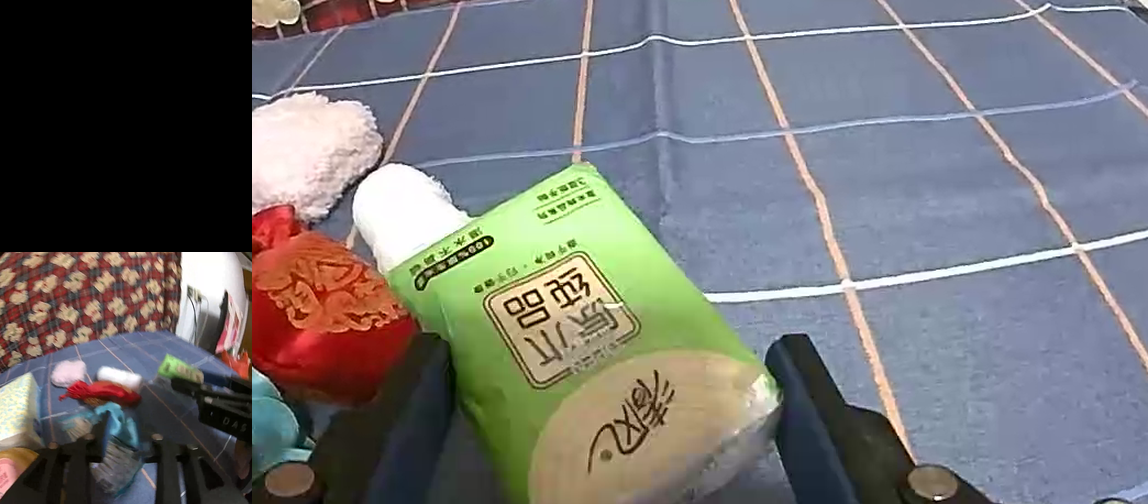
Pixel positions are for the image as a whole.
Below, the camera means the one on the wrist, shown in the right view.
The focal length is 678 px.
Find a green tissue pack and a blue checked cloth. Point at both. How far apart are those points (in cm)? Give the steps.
Green tissue pack: pixel (600, 361), depth ≈ 11.1 cm
Blue checked cloth: pixel (984, 208), depth ≈ 21.9 cm
Offset across the image ≈ 14.0 cm
Depth offset = 21.9 - 11.1 = 10.8 cm
Distance = √(offset across the image² + depth offset²) = √(14.0² + 10.8²) = 17.7 cm
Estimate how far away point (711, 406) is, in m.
0.104
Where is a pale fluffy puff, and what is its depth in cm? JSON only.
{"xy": [297, 158], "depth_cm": 26.0}
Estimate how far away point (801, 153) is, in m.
0.262
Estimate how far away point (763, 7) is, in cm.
37.9
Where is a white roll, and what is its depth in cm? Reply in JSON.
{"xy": [402, 208], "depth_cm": 21.6}
